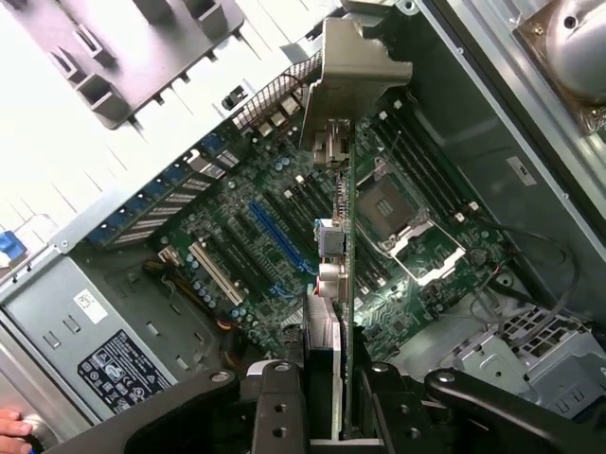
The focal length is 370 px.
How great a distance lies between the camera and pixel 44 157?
0.438 m

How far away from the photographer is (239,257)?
0.430 m

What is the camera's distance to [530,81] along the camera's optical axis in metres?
0.452

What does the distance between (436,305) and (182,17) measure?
44.9 centimetres

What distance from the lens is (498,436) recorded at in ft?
0.287

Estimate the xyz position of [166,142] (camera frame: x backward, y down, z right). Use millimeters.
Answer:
(-274, -66, -100)

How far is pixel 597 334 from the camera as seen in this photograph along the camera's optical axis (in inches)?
15.26

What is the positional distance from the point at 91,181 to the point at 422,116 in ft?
1.291

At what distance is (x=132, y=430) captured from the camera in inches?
3.07

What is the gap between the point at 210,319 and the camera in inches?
16.84

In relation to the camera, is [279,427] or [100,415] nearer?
[279,427]

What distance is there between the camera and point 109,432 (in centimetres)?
7.7

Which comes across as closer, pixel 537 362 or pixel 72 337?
pixel 72 337

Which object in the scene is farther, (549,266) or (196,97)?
(196,97)

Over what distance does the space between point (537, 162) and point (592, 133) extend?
0.817ft

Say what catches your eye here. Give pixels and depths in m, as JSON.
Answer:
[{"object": "gpu", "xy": [338, 285], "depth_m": 0.140}, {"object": "motherboard", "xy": [238, 218], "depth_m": 0.418}]

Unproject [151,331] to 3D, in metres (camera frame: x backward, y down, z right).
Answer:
(-0.309, 0.083, -0.126)

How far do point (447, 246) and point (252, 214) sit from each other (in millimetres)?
230
